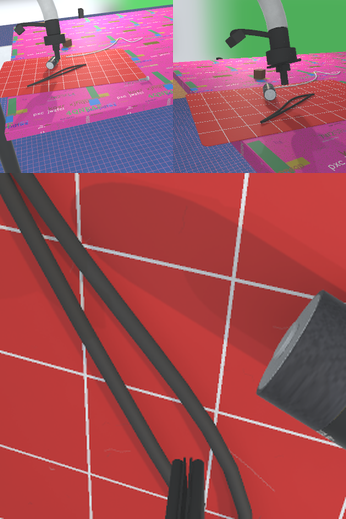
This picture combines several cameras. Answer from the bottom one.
From where this photo was taken, how far away is the spot at pixel [280, 230]? A rough figure will do.
6 inches.
The spot at pixel [23, 318] closer than the spot at pixel [99, 232]? True or false?
False.
What's the distance between the spot at pixel [23, 318] and the spot at pixel [290, 180]? A rough figure will do.
4 inches.
what is distance of the spot at pixel [290, 180] to the camera
A rough figure will do.
6 inches.
